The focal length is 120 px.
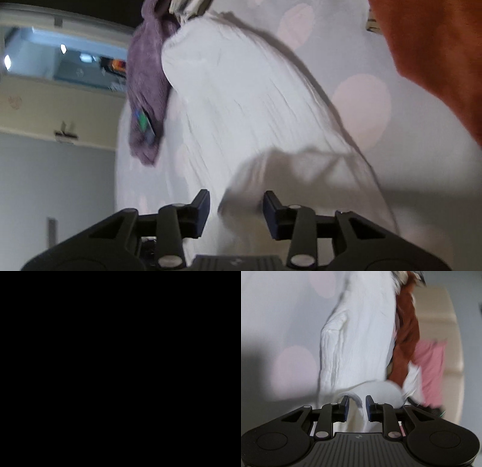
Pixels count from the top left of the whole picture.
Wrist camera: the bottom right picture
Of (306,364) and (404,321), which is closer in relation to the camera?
(306,364)

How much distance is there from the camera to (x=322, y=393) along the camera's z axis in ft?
0.535

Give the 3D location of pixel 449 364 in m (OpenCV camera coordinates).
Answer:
(0.687, -0.033, 0.770)

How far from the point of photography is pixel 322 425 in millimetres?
67

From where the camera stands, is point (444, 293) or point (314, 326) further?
point (444, 293)

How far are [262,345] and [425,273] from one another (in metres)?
1.832

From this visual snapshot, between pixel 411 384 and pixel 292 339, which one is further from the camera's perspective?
pixel 411 384

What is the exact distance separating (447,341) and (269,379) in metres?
1.101

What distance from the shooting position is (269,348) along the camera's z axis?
0.100m

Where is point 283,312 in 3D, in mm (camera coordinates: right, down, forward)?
(-91, -66, 108)

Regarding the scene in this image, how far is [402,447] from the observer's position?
0.156 feet

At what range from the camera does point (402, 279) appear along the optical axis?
462 mm

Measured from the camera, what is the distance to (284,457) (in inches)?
1.37

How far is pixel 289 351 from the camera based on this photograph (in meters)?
0.124

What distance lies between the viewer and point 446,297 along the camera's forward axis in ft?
2.815

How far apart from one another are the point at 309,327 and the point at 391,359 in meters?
0.450

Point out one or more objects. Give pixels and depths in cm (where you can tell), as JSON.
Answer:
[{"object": "white garment", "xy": [358, 338]}, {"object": "pink fabric", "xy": [430, 366], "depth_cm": 73.6}, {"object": "rust-coloured cloth", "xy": [406, 328], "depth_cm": 57.8}]

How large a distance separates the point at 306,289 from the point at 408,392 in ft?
1.912
